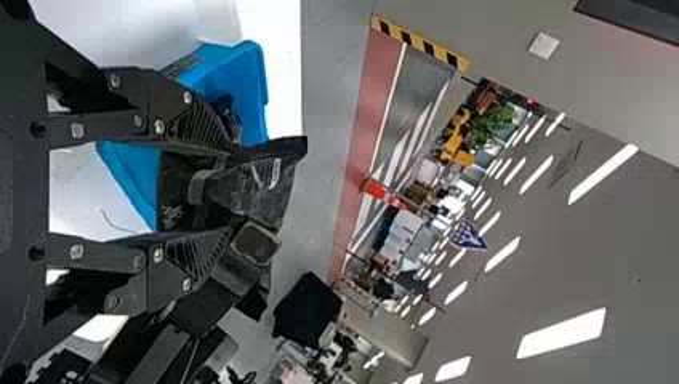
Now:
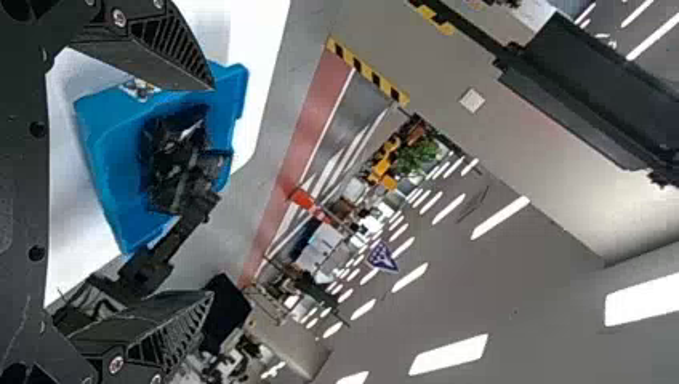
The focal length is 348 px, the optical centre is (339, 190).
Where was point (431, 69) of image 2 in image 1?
[488, 22]
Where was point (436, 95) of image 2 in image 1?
[499, 49]
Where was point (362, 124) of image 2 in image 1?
[424, 101]
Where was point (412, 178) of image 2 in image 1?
[489, 149]
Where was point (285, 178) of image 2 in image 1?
[354, 171]
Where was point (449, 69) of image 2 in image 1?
[509, 16]
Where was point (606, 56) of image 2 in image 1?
out of view
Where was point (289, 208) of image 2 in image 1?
[363, 200]
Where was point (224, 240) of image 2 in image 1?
[306, 240]
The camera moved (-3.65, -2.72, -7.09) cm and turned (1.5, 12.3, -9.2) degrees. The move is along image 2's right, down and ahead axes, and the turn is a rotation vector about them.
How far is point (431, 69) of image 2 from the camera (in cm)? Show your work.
Match in image 1: (488, 22)
Lens distortion: small
Without the rotation = (488, 22) rotated by (-1.5, -12.3, 9.2) degrees = (427, 62)
Parallax in y = 62 − 69 = -7 px, too small to triangulate
Depth by eye ≈ 241.3 cm
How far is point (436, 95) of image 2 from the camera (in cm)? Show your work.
Match in image 1: (499, 49)
Lens distortion: small
Without the rotation = (499, 49) rotated by (-1.5, -12.3, 9.2) degrees = (432, 89)
Parallax in y = 89 − 95 = -6 px, too small to triangulate
Depth by eye ≈ 249.8 cm
